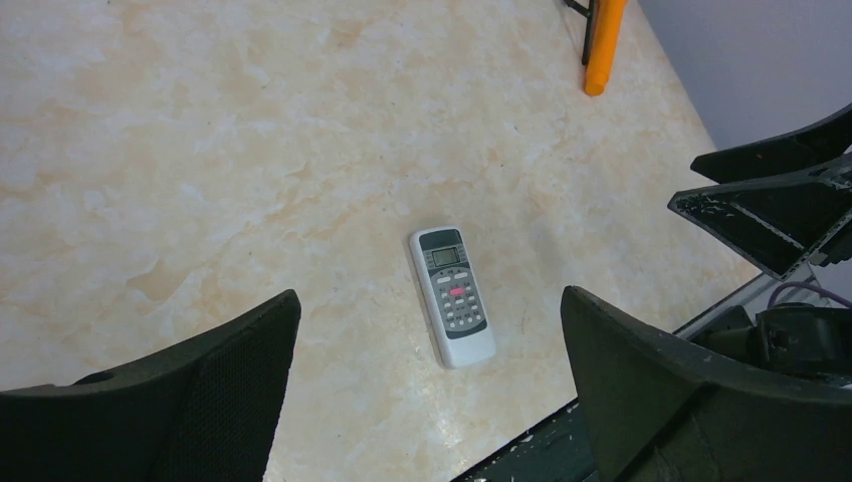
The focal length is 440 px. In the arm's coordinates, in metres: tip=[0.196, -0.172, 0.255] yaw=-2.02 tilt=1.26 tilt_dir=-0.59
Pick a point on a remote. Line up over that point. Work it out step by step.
Remote: pixel (439, 251)
Spot straight below the gripper: (319, 359)
Error right in the image ≈ 0.102 m
Error up in the image ≈ 0.102 m
Image right, in the arm's axes = (cos(yaw), sin(yaw)) = (cos(-2.02), sin(-2.02)) = (-0.434, -0.901)
Image up, in the arm's axes = (-sin(yaw), cos(yaw)) = (0.901, -0.434)
Move = error right * image right + error up * image up = 0.102 * (-0.434, -0.901) + 0.102 * (0.901, -0.434) = (0.048, -0.136) m
Target = tip + move = (0.196, -0.172) + (0.048, -0.136) = (0.244, -0.308) m
Length of the move = sqrt(0.048^2 + (-0.136)^2) = 0.144 m
Lined up before the move (within 0.02 m)? 0.144 >= 0.02, so no
